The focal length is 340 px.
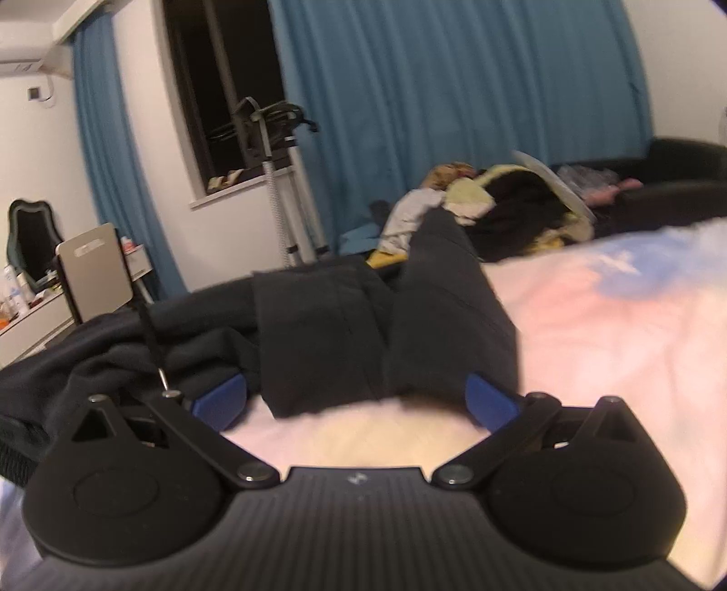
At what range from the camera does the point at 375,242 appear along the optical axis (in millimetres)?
1243

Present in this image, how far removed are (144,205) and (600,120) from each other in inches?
91.89

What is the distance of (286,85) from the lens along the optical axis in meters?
1.170

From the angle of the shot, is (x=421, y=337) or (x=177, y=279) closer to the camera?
(x=421, y=337)

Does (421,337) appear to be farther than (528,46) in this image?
No

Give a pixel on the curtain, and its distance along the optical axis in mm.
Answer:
(455,105), 1204 mm

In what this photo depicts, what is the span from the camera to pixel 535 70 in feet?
3.460

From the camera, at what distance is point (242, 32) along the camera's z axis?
125.6 centimetres

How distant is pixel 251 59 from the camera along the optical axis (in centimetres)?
132.5

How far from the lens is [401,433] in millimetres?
253

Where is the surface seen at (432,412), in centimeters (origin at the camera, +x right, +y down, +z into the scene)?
(6.1, 9.6, 26.4)

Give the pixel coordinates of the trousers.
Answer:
(382, 337)

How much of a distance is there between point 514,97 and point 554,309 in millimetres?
1244

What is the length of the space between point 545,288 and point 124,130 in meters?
2.027

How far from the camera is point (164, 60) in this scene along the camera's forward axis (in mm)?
1287

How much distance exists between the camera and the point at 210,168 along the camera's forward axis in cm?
162.0

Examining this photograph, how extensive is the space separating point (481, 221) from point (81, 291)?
1.357 m

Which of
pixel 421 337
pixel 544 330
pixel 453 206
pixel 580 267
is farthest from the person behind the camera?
pixel 453 206

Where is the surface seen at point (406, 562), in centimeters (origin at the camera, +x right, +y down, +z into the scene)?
(0.7, 4.0, 3.9)
